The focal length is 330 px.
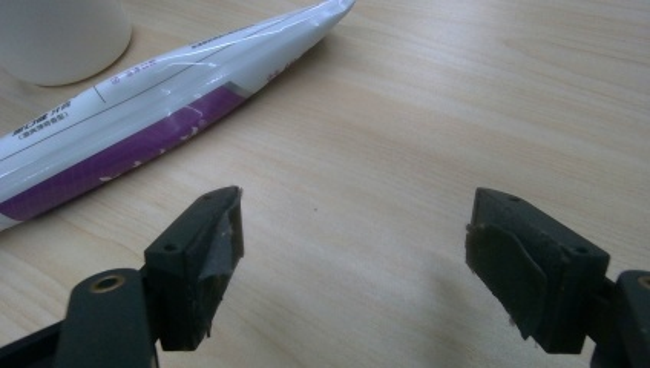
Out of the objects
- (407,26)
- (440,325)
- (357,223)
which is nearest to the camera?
(440,325)

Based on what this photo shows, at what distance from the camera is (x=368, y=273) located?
0.397ft

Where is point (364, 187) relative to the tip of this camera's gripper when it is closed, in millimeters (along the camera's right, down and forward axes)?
(8, -5, 27)

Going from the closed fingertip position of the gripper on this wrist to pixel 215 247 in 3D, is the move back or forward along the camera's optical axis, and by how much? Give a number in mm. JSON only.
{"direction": "back", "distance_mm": 36}

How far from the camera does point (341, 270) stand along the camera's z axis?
122 millimetres

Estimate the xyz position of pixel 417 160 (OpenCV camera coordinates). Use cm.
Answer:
(4.0, -1.0, 14.5)

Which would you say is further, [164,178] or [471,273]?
[164,178]

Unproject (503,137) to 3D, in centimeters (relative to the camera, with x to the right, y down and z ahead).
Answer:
(8.0, -2.1, 14.8)

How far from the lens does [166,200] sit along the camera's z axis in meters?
0.14

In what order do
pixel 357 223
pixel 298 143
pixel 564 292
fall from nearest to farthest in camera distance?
pixel 564 292 < pixel 357 223 < pixel 298 143

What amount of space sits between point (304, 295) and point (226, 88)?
3.71 inches

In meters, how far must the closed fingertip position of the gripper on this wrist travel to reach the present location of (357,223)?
0.02

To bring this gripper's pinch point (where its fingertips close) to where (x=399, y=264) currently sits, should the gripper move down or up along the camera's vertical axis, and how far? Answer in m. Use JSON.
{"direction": "down", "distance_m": 0.023}

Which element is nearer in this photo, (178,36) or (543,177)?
(543,177)

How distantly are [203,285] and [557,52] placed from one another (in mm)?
200

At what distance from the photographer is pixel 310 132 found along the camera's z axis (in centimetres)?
15.6

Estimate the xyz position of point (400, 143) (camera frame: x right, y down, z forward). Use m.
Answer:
(0.034, -0.018, 0.150)

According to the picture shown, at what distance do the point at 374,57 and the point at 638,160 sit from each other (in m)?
0.13

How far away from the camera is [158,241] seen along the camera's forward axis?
0.07 meters

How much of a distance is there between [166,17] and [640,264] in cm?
27.1

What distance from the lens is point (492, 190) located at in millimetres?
85

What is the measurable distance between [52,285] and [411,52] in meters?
0.19

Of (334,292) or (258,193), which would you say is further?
(258,193)

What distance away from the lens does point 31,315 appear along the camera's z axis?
12.2 centimetres

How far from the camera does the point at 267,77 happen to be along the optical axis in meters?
0.16

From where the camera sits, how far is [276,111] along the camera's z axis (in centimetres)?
16.4

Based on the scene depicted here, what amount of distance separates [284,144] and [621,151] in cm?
14.5
